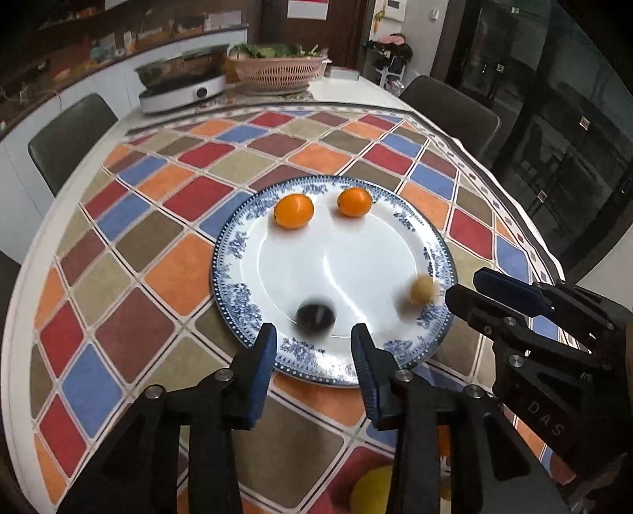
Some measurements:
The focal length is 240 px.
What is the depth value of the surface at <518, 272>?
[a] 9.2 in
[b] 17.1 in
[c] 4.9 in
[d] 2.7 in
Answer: a
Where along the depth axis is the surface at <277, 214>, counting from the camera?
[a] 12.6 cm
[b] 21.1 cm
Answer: b
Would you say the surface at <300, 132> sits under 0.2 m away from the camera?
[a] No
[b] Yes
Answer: a
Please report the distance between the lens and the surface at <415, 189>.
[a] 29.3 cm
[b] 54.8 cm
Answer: a
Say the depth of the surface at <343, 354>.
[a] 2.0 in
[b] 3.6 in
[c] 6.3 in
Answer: c
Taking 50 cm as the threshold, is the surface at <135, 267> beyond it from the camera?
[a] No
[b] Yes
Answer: a
